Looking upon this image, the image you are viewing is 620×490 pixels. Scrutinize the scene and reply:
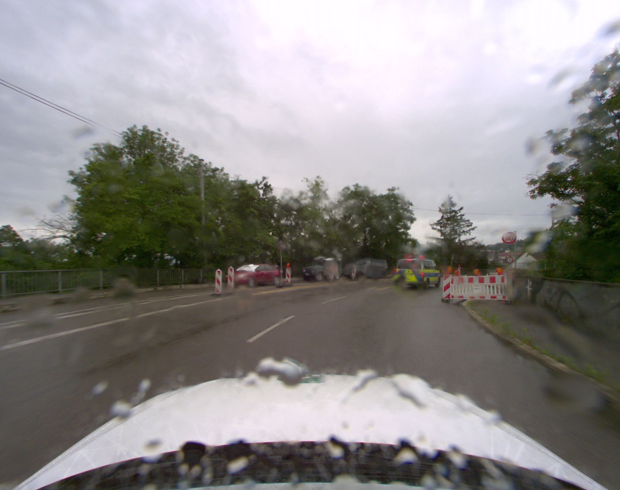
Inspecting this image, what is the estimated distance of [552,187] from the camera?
18.6 metres

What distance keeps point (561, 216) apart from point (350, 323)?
65.1ft

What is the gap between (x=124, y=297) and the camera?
1200cm

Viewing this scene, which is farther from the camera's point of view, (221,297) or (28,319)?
(221,297)

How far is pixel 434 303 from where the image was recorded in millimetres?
12225

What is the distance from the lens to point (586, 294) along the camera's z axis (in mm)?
6620

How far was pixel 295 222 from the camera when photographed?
32066 mm

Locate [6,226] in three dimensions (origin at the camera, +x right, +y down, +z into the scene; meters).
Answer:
(-55.93, -3.36, 51.41)

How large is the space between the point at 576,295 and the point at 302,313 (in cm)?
670

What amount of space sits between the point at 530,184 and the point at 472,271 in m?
25.3

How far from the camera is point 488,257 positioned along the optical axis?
39879 millimetres

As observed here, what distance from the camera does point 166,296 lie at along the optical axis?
41.5 ft

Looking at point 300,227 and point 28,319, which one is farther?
point 300,227

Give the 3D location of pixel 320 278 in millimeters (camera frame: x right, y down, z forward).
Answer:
(779, 2809, 24676)

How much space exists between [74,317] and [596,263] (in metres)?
22.2

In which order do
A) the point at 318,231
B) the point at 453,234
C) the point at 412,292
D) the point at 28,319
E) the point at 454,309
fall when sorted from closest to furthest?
1. the point at 28,319
2. the point at 454,309
3. the point at 412,292
4. the point at 318,231
5. the point at 453,234

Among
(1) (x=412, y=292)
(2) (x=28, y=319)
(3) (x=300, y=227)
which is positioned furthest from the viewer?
(3) (x=300, y=227)

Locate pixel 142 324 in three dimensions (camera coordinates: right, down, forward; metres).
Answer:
(-4.24, 1.97, 7.06)

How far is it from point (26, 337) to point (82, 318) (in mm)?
2065

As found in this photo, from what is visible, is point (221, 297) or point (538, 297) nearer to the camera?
point (538, 297)

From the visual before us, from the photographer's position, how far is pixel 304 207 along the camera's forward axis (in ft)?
98.2

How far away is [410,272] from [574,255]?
9.34m

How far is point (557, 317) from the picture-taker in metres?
7.75
